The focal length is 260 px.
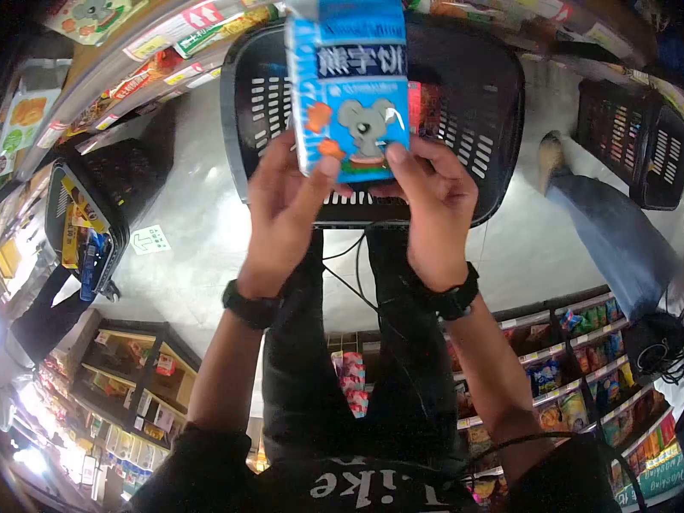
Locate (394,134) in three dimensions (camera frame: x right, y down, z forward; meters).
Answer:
(0.039, -0.093, 0.182)

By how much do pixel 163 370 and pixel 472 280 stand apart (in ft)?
6.22

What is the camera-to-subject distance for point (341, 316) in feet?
4.61

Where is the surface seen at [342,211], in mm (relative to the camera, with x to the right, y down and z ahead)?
(0, -88, 517)

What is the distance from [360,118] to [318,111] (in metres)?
0.03

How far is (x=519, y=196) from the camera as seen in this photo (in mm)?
861

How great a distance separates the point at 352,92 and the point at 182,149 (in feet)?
3.00

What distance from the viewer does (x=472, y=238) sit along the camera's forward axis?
1035 mm

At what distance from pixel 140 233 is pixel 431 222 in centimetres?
134.1

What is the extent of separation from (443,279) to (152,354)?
1.86 meters

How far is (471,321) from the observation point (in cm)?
24.7

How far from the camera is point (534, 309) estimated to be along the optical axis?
1199 mm

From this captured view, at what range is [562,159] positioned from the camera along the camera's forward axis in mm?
678

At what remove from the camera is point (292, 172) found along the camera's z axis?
221 mm

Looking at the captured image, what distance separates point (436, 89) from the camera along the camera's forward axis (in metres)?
0.56

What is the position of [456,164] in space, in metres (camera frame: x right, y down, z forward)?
(0.100, -0.082, 0.207)

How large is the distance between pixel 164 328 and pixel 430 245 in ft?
5.99

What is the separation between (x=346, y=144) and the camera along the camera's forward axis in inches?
7.34
